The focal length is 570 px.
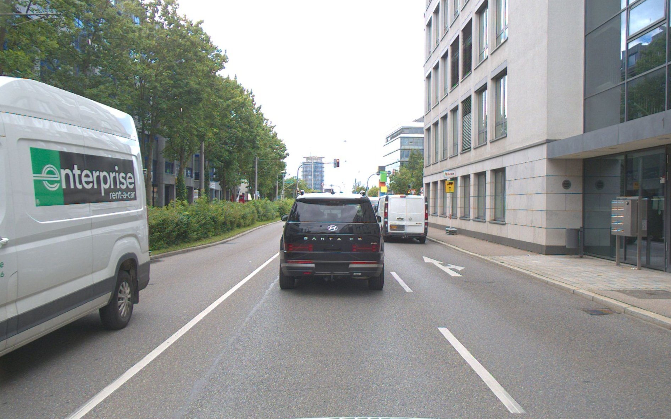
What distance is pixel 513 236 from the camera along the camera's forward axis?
2049cm

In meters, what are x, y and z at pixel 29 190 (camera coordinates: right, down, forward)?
(-2.72, -0.16, 5.12)

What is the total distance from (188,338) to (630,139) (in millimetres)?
10375

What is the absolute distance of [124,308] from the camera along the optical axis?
7.41 metres

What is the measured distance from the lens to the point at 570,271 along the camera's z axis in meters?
12.9

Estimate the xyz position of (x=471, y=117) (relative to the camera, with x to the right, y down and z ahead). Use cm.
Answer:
(633, -406, 2650)

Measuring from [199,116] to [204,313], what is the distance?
3430 cm

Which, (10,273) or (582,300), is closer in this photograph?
(10,273)

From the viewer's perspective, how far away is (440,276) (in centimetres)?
1271

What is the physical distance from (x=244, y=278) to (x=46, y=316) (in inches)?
273

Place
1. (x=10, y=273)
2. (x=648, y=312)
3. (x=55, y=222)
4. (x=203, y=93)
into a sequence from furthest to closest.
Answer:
(x=203, y=93) → (x=648, y=312) → (x=55, y=222) → (x=10, y=273)

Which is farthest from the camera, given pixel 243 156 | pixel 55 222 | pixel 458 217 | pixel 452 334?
pixel 243 156

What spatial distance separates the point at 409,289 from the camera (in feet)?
34.9

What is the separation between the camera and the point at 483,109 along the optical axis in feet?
85.1

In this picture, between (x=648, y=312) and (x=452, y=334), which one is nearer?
(x=452, y=334)

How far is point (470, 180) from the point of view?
26.6m

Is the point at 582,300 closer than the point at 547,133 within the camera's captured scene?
Yes

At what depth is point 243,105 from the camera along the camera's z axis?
56.4m

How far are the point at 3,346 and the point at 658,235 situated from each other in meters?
13.4

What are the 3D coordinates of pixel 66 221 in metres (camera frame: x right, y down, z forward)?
(-2.68, 0.12, 5.73)

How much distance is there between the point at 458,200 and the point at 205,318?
22.7m

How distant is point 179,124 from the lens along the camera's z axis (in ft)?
121

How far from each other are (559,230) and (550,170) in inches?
68.9
